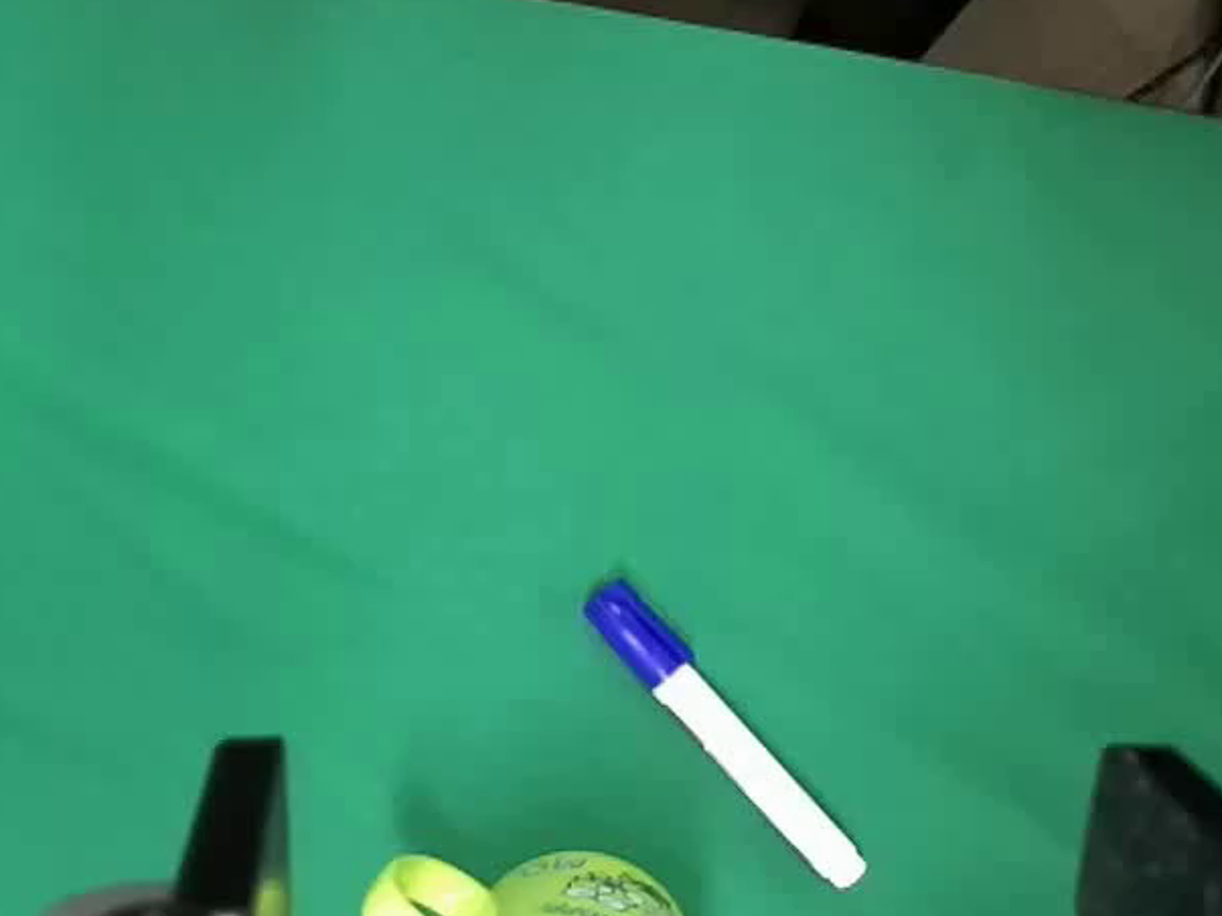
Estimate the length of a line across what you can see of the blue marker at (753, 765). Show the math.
True size: about 13.4 cm
Edge pixels: (596, 588), (856, 880)
Apparent size = sqrt((856 - 596)^2 + (880 - 588)^2) = 391 px
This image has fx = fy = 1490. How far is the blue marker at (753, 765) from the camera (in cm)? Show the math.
Depth = focal length * true size / apparent size = 1490 * 13.4 / 391 = 51.1 cm
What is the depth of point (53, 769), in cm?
55.7
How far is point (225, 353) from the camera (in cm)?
52.4
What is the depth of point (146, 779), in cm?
55.2
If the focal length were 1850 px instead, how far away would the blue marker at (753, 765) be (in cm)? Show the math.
Depth = focal length * true size / apparent size = 1850 * 13.4 / 391 = 63.4 cm
